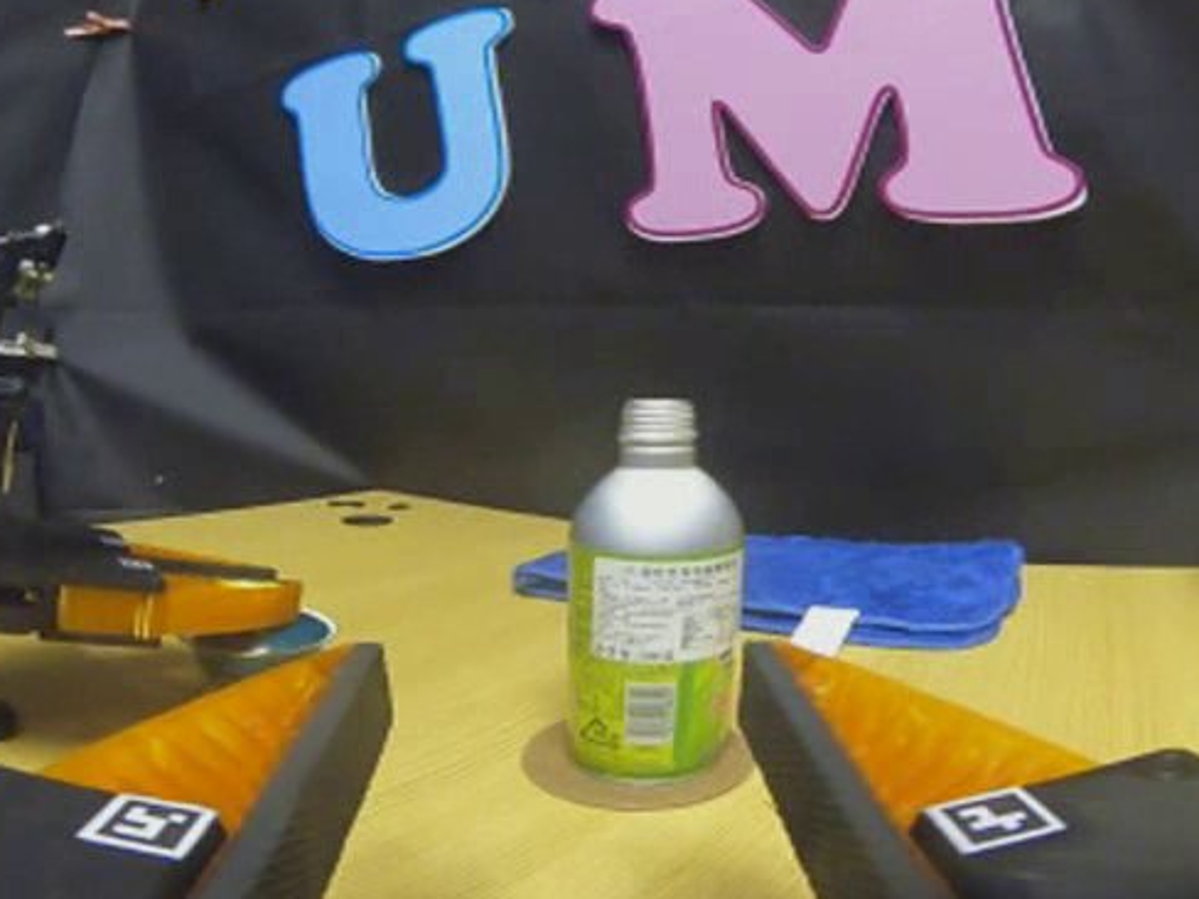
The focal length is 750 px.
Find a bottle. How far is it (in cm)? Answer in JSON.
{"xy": [654, 620], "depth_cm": 24.0}
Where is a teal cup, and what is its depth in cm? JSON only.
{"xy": [273, 644], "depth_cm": 31.7}
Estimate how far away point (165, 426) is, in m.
0.82
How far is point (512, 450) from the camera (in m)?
0.77
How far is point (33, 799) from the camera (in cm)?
6.2
